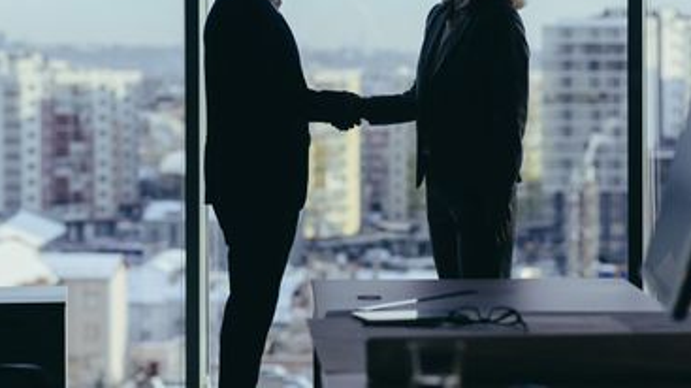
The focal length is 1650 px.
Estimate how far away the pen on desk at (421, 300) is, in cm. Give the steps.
Edge pixels: (353, 311), (476, 290)
Actual span ≈ 26.2 cm
Span in pixels = √((476 - 353)² + (311 - 290)²) = 125 px
Distance = focal length · actual span / span in pixels = 1650 · 26.2 / 125 = 345.8 cm
